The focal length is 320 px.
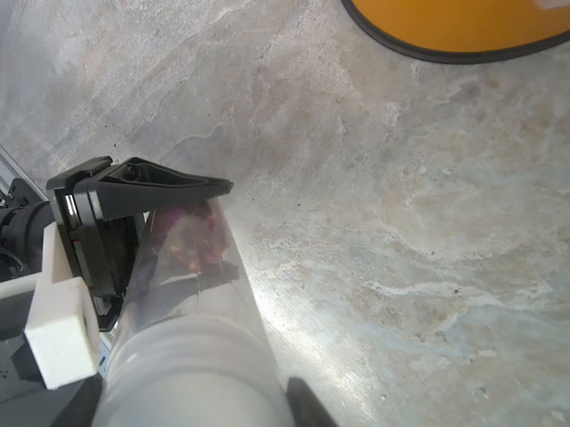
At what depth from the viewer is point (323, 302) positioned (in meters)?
0.333

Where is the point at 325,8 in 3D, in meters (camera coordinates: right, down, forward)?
(0.034, -0.178, 0.319)

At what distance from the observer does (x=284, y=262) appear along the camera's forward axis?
0.339 meters

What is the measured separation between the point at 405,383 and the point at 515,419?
74mm

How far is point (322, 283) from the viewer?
13.08 inches

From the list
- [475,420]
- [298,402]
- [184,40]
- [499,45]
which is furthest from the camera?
[184,40]

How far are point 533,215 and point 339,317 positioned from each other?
16.3cm

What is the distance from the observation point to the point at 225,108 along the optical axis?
1.127 ft

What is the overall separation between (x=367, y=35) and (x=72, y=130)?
376 mm

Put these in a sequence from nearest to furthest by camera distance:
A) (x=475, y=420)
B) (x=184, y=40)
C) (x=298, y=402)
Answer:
(x=298, y=402) → (x=475, y=420) → (x=184, y=40)

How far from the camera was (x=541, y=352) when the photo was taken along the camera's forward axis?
0.992 feet

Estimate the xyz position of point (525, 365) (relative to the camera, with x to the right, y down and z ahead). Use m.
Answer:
(0.176, 0.110, 0.305)

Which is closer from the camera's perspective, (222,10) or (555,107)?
(555,107)

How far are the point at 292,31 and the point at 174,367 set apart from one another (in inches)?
12.81

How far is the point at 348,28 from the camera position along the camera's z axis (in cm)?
31.7

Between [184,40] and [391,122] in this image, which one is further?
[184,40]

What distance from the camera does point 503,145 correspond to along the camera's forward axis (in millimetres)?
300

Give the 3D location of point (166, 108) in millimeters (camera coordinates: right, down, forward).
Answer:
(-142, -118, 359)

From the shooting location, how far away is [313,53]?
0.323 m

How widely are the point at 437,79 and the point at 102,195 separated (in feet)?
0.918

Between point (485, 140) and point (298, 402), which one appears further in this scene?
point (485, 140)

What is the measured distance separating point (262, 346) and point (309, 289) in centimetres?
24.8

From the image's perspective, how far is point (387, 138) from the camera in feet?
1.034
